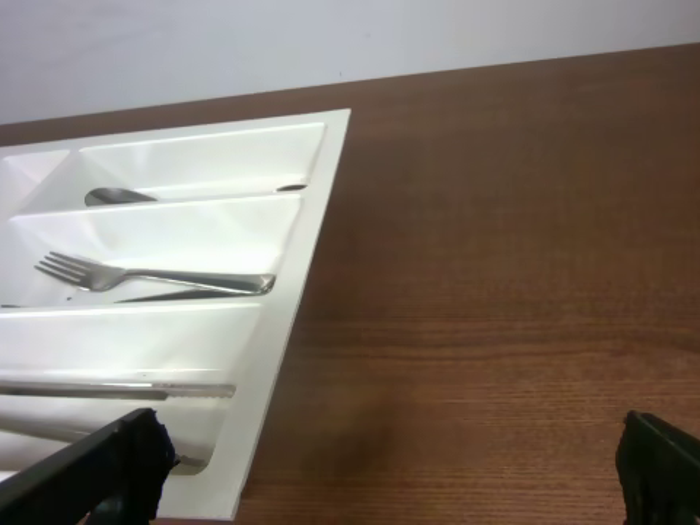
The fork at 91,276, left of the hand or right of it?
left
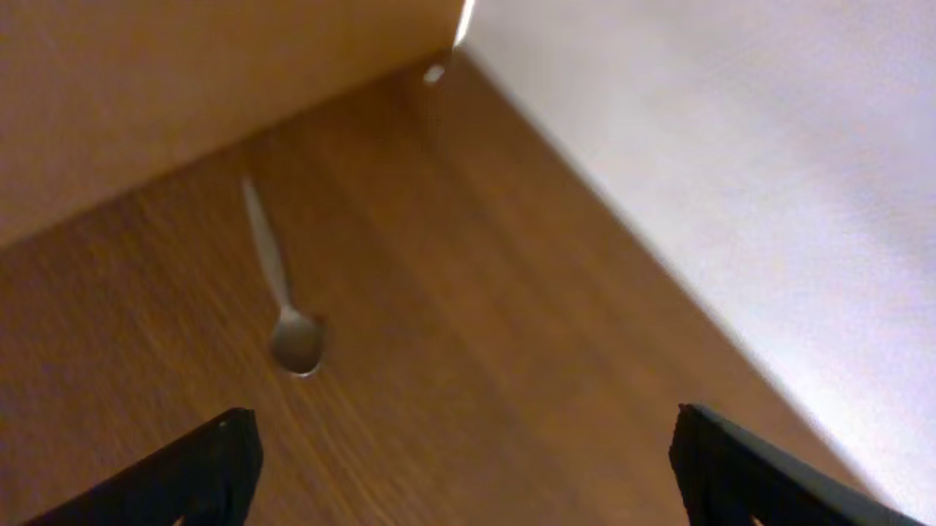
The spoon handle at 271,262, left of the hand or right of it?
left
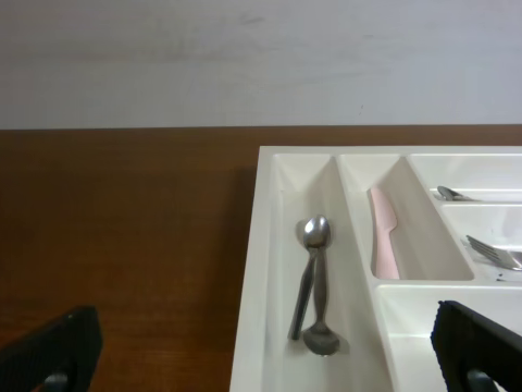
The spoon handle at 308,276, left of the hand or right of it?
right
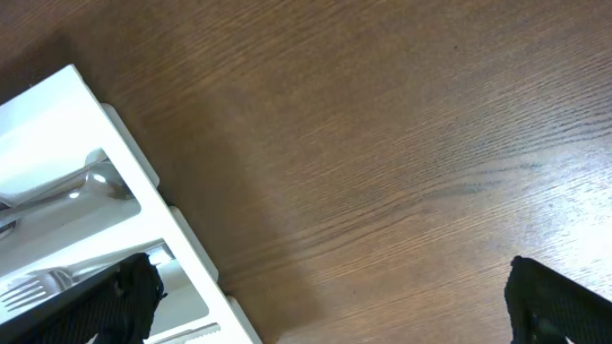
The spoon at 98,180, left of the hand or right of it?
left
